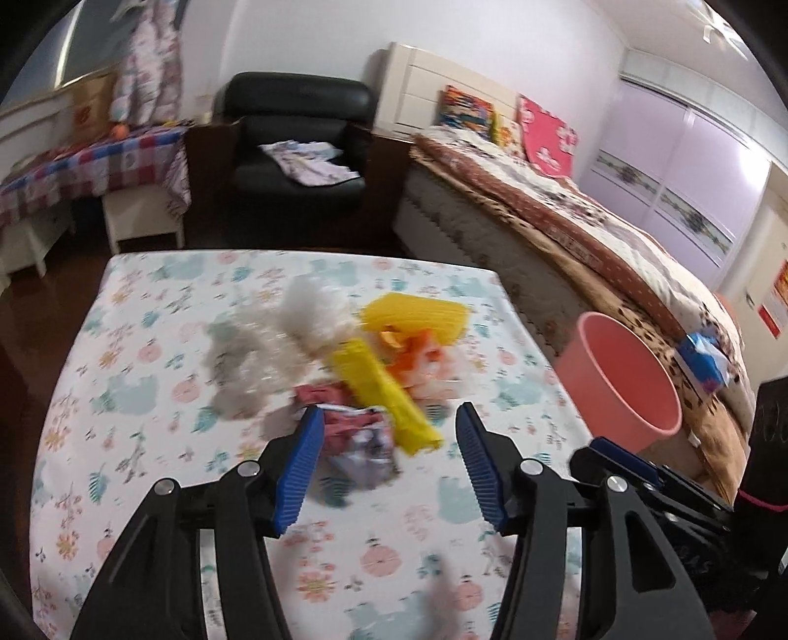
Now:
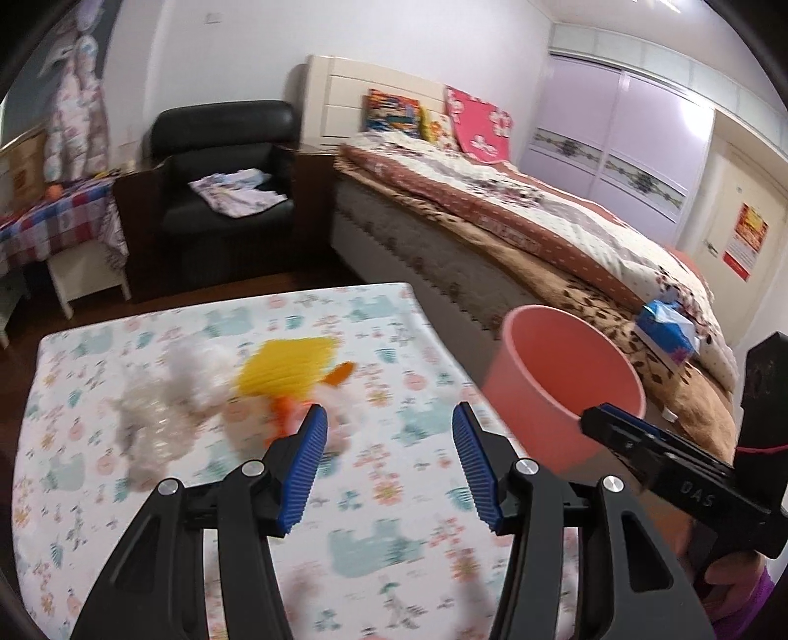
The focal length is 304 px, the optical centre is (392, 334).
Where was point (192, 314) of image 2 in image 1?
[296, 258]
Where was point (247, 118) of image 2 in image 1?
[325, 93]
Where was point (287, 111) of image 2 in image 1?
[365, 93]
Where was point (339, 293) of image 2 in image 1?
[438, 268]
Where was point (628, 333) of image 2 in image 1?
[669, 357]
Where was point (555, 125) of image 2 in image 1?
[618, 150]
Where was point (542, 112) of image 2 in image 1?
[607, 136]
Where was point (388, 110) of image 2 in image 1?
[463, 109]
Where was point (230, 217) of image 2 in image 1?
[301, 184]
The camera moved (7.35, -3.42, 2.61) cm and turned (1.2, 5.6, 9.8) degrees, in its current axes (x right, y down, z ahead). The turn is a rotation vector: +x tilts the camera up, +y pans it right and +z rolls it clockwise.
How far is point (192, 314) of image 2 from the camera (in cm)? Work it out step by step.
Same point in image 1: (296, 258)
Lens distortion: too large to triangulate
Depth by eye ~ 29.2 cm
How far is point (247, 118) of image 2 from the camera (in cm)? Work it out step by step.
Same point in image 1: (325, 93)
Lens distortion: too large to triangulate
Depth by eye ~ 114.3 cm
